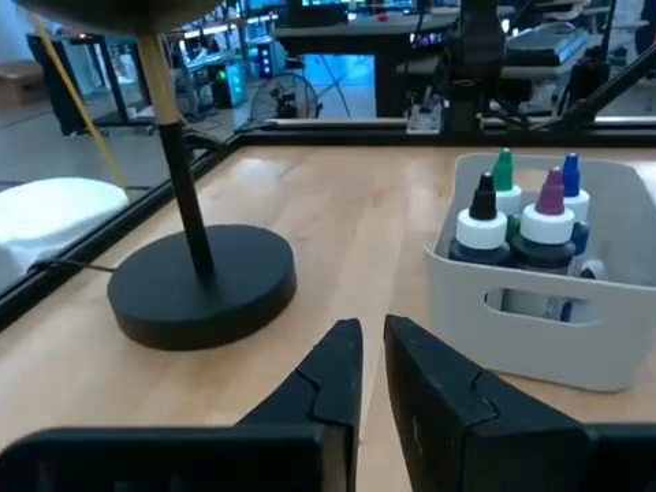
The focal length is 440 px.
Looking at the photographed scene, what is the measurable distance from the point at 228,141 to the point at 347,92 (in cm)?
275.4

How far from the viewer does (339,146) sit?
0.713 m

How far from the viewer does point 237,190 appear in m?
0.576

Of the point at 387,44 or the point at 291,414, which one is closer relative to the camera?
the point at 291,414

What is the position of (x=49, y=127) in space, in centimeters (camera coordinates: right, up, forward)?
(-281.2, 119.6, 444.7)

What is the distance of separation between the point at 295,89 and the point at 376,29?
2492 mm

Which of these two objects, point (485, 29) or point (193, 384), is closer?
point (193, 384)

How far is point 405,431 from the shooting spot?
3.45 inches

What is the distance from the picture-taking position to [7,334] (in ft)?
1.133

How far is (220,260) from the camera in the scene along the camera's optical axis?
1.210 ft

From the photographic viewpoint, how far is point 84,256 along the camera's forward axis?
432 mm

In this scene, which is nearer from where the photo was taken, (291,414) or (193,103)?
(291,414)

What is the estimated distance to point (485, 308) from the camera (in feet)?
0.831

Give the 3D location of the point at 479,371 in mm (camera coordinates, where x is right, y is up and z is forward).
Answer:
(25, -21, 74)

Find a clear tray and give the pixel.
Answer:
(652, 295)

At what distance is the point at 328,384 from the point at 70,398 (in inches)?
11.06

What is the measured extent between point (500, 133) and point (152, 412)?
0.600 meters

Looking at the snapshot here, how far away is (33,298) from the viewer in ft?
1.239
